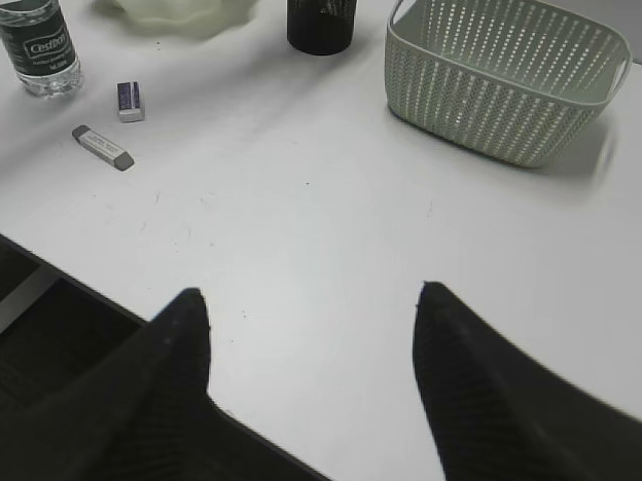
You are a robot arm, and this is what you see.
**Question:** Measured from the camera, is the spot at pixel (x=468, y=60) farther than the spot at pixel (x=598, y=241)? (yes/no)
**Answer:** Yes.

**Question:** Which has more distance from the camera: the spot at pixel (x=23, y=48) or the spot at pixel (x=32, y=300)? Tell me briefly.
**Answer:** The spot at pixel (x=32, y=300).

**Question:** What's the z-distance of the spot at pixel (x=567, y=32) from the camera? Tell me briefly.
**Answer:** It's about 489 millimeters away.

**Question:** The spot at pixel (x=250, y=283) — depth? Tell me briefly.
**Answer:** Depth: 382 millimeters.

